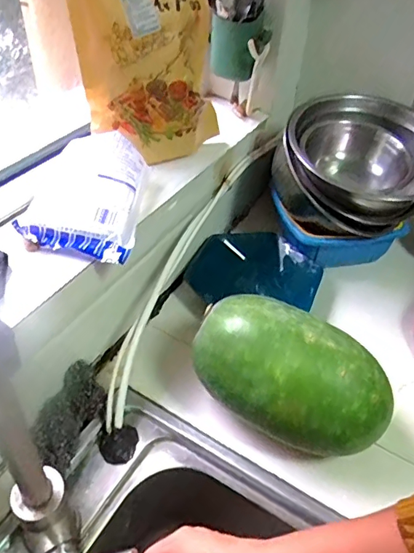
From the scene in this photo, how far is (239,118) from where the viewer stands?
798mm

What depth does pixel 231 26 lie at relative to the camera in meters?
0.672

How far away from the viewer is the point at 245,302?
56.3cm

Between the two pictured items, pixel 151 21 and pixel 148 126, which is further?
pixel 148 126

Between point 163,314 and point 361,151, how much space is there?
16.17 inches

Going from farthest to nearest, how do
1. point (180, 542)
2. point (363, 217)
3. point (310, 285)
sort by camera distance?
point (310, 285) → point (363, 217) → point (180, 542)

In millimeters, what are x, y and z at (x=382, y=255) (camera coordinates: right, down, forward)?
(297, -35, 807)

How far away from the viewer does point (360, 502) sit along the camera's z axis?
0.552 m

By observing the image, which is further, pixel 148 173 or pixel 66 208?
pixel 148 173

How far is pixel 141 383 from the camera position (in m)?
0.650

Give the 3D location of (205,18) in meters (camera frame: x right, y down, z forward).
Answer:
(-0.003, -0.360, 0.648)

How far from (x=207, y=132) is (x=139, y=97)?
14.3 cm

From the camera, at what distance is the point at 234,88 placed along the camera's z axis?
78.1 cm

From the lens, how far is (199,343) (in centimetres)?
56.0

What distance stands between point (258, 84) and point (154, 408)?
0.522m

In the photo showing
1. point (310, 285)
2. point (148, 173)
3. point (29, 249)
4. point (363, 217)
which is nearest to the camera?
point (29, 249)

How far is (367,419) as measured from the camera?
0.514 m

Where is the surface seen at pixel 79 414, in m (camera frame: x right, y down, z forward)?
(-0.150, 0.161, 0.583)

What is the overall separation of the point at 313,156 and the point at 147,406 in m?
0.459

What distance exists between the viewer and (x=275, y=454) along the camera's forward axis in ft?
1.951

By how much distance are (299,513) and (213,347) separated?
0.203 metres

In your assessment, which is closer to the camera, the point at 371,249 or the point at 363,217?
the point at 363,217

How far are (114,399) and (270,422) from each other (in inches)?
7.75
